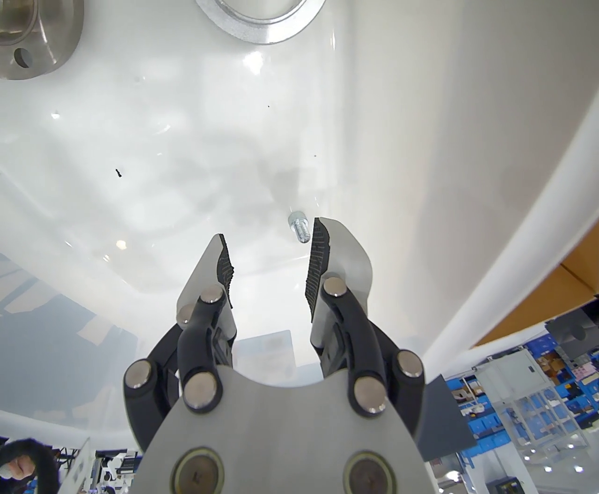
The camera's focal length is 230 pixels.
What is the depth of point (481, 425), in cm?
410.9
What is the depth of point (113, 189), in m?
0.12
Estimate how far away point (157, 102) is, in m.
0.10
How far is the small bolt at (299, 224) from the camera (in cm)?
15.6
